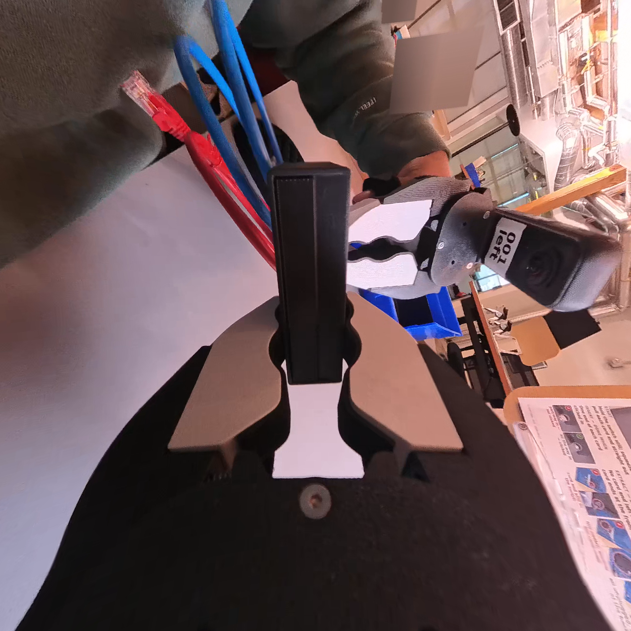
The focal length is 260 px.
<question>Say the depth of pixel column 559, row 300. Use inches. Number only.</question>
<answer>5.9</answer>
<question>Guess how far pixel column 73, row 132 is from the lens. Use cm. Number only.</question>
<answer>14.2</answer>
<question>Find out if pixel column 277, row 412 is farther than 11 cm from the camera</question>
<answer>No</answer>
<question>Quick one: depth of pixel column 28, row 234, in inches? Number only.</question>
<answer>5.2</answer>
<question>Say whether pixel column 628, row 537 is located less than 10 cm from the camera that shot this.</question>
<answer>No</answer>
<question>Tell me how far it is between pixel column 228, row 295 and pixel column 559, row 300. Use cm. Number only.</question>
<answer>22.5</answer>
